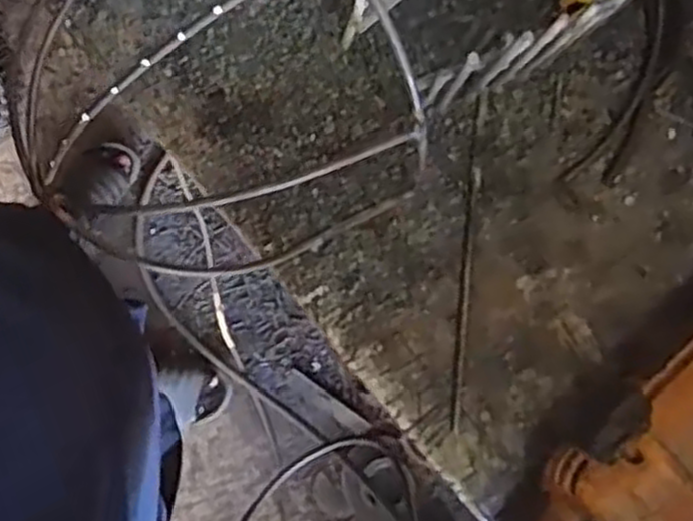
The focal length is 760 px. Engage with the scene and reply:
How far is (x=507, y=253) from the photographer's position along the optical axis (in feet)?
1.563

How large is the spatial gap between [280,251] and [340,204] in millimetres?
45

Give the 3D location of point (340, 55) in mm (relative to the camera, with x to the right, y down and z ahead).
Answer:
(-4, -125, 455)

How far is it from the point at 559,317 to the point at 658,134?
5.08 inches

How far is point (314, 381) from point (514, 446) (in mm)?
878

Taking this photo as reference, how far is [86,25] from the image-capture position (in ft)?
1.402

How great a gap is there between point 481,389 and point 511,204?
0.109 m

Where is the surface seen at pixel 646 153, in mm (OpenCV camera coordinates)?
(177, -69, 491)

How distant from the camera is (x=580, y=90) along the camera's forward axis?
0.488 m

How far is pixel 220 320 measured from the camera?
4.198ft

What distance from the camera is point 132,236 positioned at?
4.239 ft

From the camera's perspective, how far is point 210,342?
1299 mm

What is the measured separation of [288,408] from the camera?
133.0 cm

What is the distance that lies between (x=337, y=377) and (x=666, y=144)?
902mm

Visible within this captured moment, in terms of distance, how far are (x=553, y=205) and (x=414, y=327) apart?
0.112 m

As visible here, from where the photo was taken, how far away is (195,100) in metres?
0.441

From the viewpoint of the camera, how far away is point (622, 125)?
19.23 inches

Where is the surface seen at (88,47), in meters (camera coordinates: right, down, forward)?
(-0.157, -0.129, 0.434)
